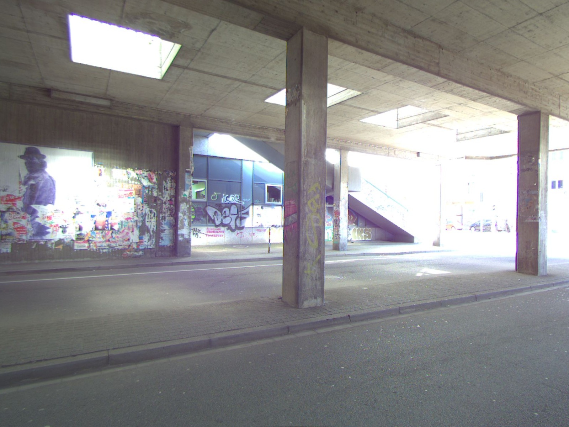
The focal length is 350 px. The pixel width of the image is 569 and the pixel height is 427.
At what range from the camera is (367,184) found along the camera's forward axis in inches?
748

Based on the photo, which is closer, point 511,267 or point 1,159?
point 511,267

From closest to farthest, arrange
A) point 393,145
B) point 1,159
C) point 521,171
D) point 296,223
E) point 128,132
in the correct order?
point 296,223 < point 521,171 < point 1,159 < point 128,132 < point 393,145

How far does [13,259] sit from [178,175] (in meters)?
5.19

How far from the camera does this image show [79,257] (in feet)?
36.5

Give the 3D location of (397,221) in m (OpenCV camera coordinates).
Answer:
(6.59, 0.42, 20.18)

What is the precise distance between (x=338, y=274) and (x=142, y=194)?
285 inches

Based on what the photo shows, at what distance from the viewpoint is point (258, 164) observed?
706 inches

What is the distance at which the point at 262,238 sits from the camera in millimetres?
18000

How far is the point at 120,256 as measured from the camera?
1145cm

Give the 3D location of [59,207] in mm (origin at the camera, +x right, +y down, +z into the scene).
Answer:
(-6801, -174, 10886)

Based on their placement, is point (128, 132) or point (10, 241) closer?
point (10, 241)

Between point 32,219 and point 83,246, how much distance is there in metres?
1.51

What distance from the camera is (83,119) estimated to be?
36.6ft

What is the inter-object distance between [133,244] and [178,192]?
2.21 meters

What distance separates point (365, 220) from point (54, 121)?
1625 centimetres

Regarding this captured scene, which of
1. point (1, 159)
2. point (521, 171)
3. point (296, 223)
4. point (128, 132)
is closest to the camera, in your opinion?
point (296, 223)

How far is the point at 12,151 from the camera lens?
1035 cm

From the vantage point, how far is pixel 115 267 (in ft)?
33.2

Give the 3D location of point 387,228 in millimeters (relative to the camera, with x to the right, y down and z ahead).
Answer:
(6538, 945, 22005)

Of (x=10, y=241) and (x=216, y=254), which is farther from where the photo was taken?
(x=216, y=254)

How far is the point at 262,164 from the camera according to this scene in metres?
18.0

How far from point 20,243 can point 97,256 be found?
1.99 m
